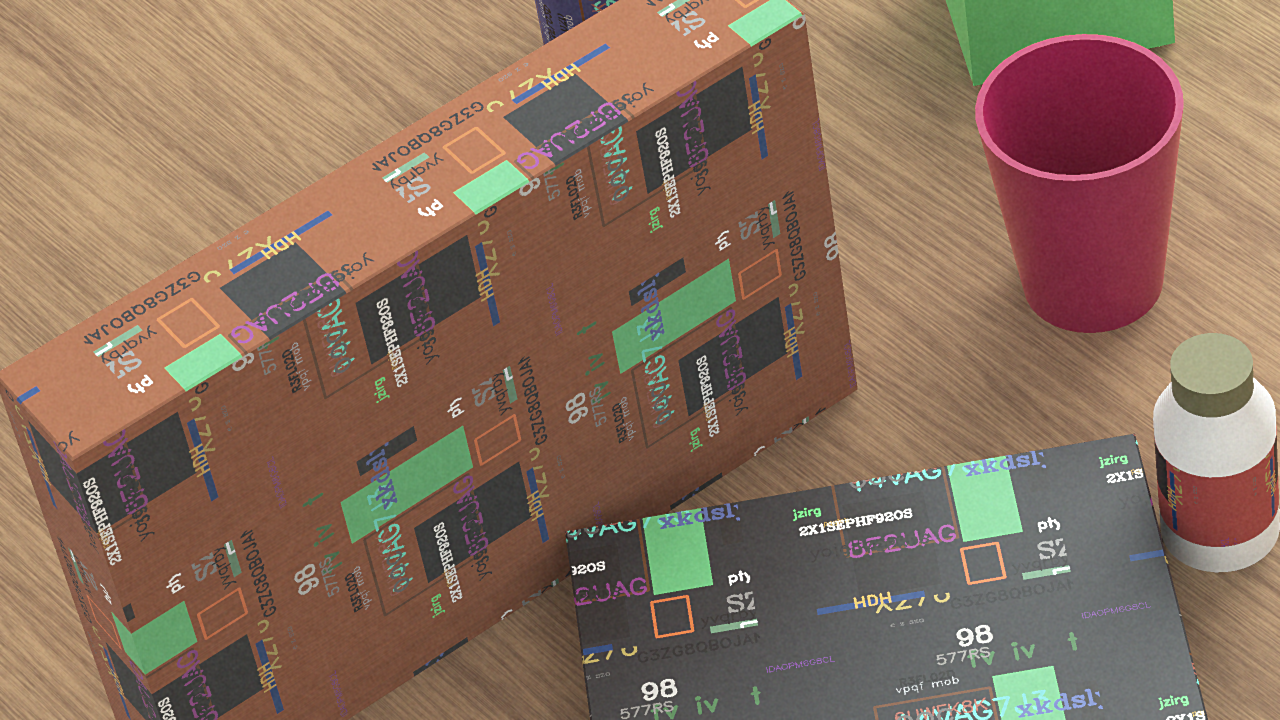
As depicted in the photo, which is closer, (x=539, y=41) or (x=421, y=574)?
(x=421, y=574)

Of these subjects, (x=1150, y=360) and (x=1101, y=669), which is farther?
(x=1150, y=360)

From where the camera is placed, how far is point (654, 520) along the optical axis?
5.554ft

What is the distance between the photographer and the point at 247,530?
5.199 feet

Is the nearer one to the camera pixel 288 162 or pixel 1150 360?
pixel 1150 360

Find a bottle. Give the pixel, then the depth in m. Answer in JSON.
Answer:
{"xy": [1216, 457], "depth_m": 1.628}

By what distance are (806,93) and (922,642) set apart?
0.679ft

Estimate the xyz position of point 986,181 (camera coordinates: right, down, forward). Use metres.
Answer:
(0.143, -0.074, 1.830)

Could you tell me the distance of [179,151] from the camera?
1.905m

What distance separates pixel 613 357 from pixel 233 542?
6.56 inches

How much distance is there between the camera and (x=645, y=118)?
5.216 ft

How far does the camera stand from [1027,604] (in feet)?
5.386

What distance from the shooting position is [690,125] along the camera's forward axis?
5.273 feet

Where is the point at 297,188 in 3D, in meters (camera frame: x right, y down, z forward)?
(-0.145, -0.073, 1.880)

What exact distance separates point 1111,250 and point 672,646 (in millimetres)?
238

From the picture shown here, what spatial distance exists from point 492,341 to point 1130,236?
0.271m

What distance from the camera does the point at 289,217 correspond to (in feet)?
5.163

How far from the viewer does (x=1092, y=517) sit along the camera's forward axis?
65.57 inches
